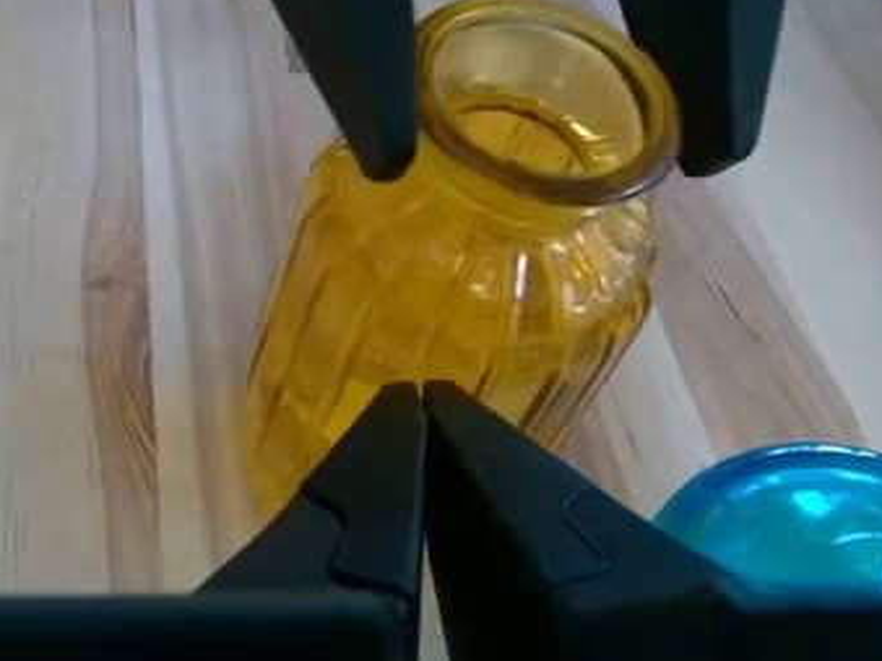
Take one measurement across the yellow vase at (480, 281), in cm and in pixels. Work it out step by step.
Real size ≈ 5.1 cm
Opposite edges: (300, 222), (636, 332)
Apparent size = √((636 − 300)² + (332 − 222)²) = 354 px
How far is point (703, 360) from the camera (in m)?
0.221
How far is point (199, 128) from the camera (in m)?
0.238
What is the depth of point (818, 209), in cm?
25.7
